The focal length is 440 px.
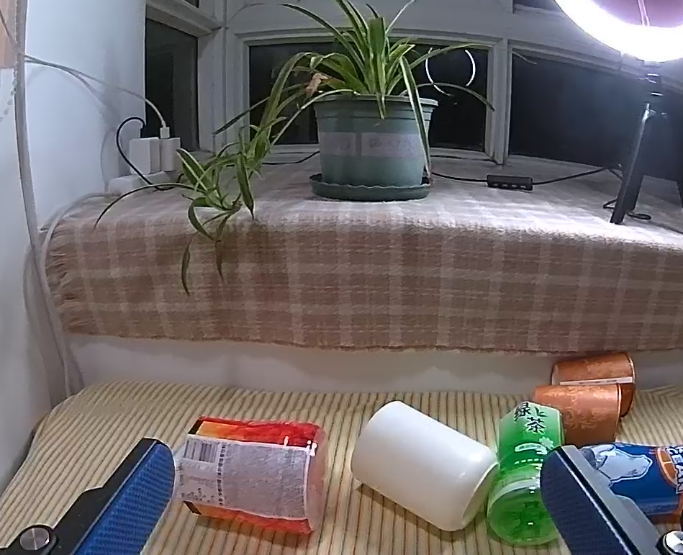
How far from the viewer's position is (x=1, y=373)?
376mm

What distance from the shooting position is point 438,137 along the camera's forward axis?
3.803ft

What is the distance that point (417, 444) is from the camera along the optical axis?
30.1cm

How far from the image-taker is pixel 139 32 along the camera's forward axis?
610 millimetres

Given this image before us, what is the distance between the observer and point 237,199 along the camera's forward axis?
0.387 metres

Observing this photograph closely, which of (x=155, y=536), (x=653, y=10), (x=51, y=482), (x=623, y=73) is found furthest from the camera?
(x=623, y=73)

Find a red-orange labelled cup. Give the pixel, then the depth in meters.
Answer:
(251, 478), 0.270 meters

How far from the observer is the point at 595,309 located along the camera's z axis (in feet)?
1.359

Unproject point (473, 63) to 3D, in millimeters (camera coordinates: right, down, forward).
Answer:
(346, -579, 1052)

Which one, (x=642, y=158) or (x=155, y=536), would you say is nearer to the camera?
(x=155, y=536)

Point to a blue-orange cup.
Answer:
(658, 478)

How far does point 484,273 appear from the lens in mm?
409

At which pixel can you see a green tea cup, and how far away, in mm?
[525,478], 266 mm

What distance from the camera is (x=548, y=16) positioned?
94.8 cm

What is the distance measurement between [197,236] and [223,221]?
40mm

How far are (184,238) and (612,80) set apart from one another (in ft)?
4.032

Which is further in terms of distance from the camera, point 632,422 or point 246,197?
point 632,422

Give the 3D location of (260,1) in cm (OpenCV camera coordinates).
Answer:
(-21.3, -73.0, 99.2)

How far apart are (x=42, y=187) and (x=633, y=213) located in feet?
2.480

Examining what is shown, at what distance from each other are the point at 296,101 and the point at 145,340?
313 mm

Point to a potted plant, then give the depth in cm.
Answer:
(373, 140), 47.5 cm

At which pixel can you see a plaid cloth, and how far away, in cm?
(409,276), 41.9 cm

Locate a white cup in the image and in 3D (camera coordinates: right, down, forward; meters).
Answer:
(424, 474), at (0.058, 0.138, 0.286)
